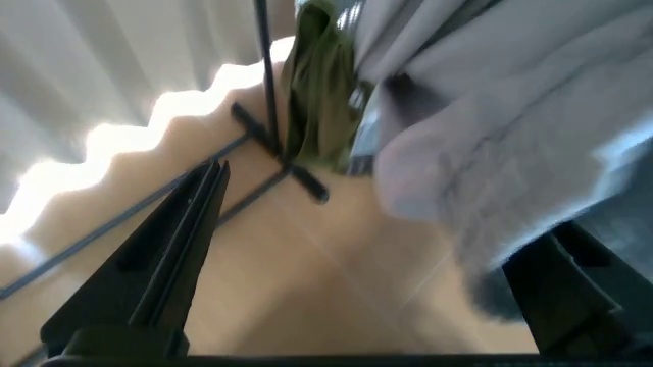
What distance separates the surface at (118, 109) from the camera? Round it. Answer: 79 centimetres
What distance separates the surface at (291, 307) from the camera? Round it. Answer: 71 centimetres
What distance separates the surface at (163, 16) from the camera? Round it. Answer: 72 centimetres
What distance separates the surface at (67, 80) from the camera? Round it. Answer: 68 centimetres
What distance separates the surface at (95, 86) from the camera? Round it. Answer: 72 centimetres
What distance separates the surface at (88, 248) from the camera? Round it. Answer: 74 centimetres
